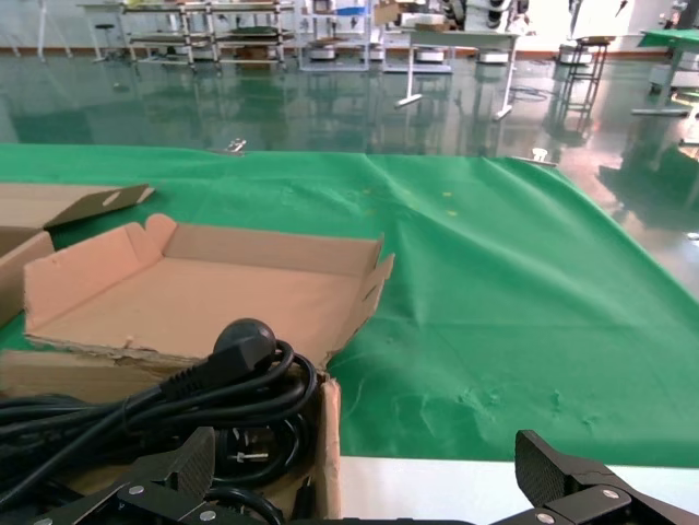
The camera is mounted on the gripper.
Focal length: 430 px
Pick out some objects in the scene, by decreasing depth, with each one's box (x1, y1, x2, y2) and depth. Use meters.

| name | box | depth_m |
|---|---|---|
| white workbench | [395, 31, 519, 120] | 2.470 |
| open cardboard box | [0, 184, 153, 327] | 0.519 |
| green tablecloth | [0, 145, 699, 467] | 0.389 |
| open cardboard box | [0, 214, 393, 518] | 0.357 |
| black power cable | [0, 319, 317, 511] | 0.242 |
| black power cable | [204, 487, 285, 525] | 0.210 |

